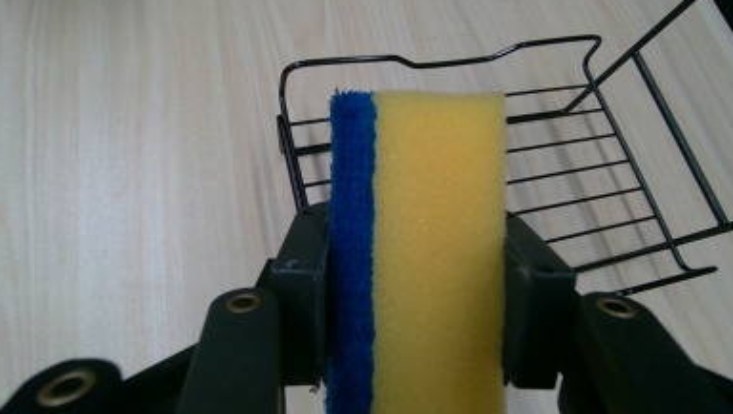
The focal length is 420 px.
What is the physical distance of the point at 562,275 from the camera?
6.8cm

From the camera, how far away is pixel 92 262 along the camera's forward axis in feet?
0.690

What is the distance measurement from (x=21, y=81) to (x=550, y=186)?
32.7 cm

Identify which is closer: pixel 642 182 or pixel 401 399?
pixel 401 399

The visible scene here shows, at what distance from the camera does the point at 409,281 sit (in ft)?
0.249

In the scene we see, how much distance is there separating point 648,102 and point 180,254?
336 millimetres

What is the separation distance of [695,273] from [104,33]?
35.7 centimetres

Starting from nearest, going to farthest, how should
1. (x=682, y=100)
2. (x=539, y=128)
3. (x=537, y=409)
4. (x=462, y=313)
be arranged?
(x=462, y=313)
(x=537, y=409)
(x=539, y=128)
(x=682, y=100)

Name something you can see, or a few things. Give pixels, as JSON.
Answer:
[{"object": "black wire rack", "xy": [569, 166]}]

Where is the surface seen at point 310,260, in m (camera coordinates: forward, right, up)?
(0.074, -0.010, -0.009)

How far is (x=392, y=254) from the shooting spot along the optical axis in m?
0.076

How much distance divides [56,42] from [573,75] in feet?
1.137

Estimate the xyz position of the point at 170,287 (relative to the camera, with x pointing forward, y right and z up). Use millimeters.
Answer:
(212, -101, -41)

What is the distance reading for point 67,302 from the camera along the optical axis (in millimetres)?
202

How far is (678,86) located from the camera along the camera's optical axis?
1.041 ft

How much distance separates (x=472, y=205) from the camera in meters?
0.076

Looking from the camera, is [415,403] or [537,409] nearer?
[415,403]

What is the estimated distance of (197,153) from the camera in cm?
23.9
